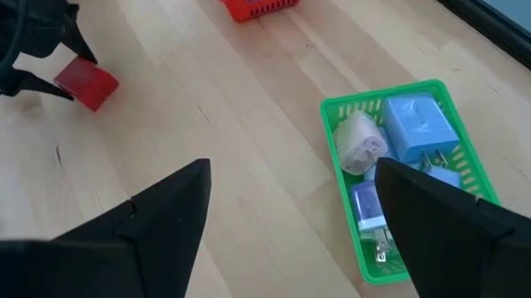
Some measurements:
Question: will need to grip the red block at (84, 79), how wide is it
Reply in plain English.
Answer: Measured across, the red block at (84, 79) comes to 58mm.

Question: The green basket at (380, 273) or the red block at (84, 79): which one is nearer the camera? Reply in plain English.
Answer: Comparing the green basket at (380, 273) with the red block at (84, 79), the nearer to the camera is the green basket.

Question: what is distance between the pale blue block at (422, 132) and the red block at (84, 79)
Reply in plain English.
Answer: Measured point to point, the pale blue block at (422, 132) and the red block at (84, 79) are 366mm apart.

